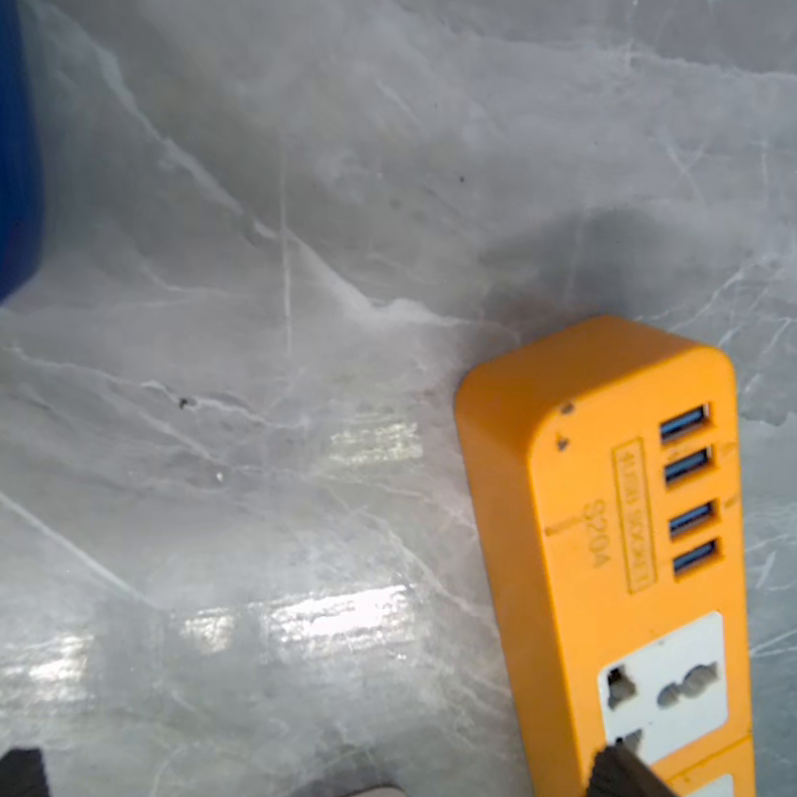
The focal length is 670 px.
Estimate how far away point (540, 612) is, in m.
0.147
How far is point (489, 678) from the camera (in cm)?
18.2
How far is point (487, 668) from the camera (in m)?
0.181
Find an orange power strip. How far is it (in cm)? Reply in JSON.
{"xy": [596, 420], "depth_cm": 13.0}
